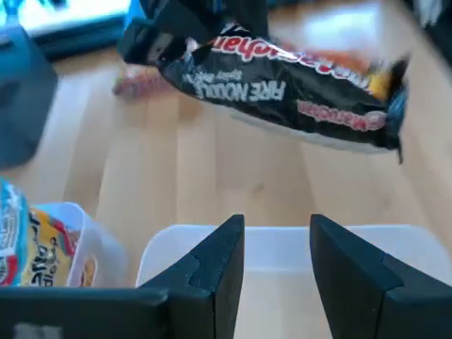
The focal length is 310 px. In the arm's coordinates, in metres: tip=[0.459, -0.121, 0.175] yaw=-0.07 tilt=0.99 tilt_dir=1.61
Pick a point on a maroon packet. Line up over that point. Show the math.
Maroon packet: pixel (292, 89)
Going straight down, the gripper lands at: (294, 320)
Offset right in the picture ≈ 0.013 m
Offset up in the picture ≈ 0.088 m
Picture right, in the arm's axes = (cos(yaw), sin(yaw)) = (cos(-0.07), sin(-0.07)) = (0.998, -0.070)
Picture up, in the arm's axes = (-sin(yaw), cos(yaw)) = (0.070, 0.998)
Move = offset right · picture right + offset up · picture up = 0.013 · (0.998, -0.070) + 0.088 · (0.070, 0.998) = (0.019, 0.087) m
Target = tip + move = (0.459, -0.121) + (0.019, 0.087) = (0.478, -0.034) m
Length of the move = √(0.019² + 0.087²) = 0.089 m
Lined up before moving (within 0.02 m)? 0.089 ≥ 0.02, so no
